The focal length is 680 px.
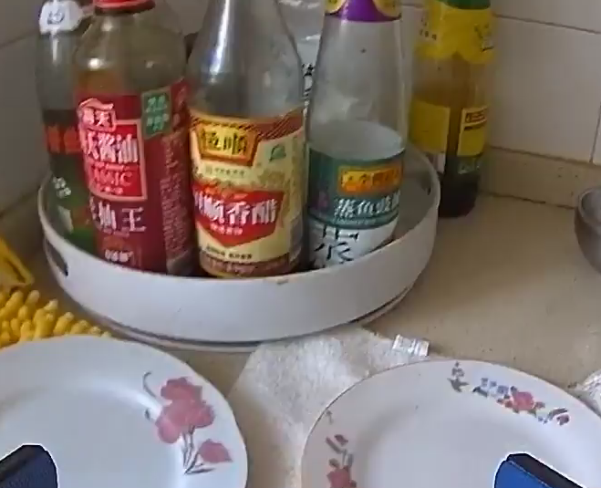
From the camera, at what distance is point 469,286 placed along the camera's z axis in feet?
1.642

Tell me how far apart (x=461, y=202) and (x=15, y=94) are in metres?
0.383

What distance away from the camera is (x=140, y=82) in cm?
35.4

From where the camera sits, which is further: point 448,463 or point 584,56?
point 584,56

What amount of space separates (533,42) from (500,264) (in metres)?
0.210

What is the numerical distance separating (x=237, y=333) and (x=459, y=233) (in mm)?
245

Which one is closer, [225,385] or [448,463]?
[448,463]

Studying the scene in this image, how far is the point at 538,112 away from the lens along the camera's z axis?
0.604m

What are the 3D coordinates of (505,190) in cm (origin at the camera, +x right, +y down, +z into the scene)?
(19.6, -5.3, 63.2)

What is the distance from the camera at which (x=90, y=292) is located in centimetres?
42.8

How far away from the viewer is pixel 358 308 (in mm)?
436

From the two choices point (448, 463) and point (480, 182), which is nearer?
point (448, 463)

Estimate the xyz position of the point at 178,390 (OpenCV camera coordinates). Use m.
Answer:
(-0.067, 0.080, 0.365)

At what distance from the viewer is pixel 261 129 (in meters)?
0.359

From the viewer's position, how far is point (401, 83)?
15.47 inches

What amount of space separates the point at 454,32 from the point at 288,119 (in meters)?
0.218

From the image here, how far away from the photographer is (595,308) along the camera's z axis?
1.567 feet

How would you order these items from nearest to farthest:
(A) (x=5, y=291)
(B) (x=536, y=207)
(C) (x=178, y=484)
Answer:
(C) (x=178, y=484), (A) (x=5, y=291), (B) (x=536, y=207)

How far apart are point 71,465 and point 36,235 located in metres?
0.251

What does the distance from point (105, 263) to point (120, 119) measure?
0.097m

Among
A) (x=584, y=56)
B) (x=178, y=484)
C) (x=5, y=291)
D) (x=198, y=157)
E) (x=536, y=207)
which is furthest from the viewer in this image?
(x=536, y=207)

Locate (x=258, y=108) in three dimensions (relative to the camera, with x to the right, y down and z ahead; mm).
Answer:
(-22, -72, 357)

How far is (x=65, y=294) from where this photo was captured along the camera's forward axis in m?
0.474
